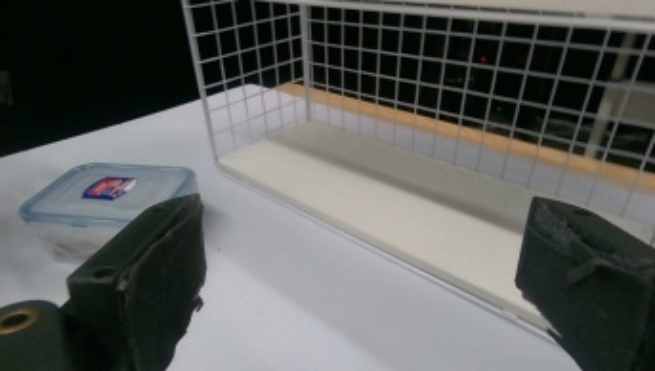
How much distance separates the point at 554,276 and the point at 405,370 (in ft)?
0.642

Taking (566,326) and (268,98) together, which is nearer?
(566,326)

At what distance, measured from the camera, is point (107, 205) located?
32.2 centimetres

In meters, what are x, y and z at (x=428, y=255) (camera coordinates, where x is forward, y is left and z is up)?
(0.319, -0.078, -0.054)

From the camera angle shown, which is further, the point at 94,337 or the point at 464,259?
the point at 464,259

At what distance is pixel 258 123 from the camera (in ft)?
1.868

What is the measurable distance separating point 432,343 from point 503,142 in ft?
0.973

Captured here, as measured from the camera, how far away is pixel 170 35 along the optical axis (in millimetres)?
896

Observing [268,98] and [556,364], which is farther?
[268,98]

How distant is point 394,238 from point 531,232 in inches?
10.03

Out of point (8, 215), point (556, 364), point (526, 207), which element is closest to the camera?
point (556, 364)

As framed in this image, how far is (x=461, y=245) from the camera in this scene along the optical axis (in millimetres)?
327

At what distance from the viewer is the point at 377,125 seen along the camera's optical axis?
532 millimetres

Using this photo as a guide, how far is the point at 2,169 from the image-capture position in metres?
0.494

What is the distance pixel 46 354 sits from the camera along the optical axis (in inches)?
2.26

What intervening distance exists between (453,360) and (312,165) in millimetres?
254

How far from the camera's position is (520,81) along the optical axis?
0.440 metres

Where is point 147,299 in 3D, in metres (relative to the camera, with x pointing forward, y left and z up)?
(0.076, 0.034, -0.021)

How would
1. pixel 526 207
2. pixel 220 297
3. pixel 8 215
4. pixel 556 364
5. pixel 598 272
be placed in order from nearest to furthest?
pixel 598 272 < pixel 556 364 < pixel 220 297 < pixel 526 207 < pixel 8 215

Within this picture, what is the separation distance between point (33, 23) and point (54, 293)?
63.2 centimetres

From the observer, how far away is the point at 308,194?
40.3 centimetres

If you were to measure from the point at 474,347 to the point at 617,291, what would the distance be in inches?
8.80

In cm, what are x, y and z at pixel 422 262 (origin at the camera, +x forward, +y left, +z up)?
(31.5, -7.3, -5.9)
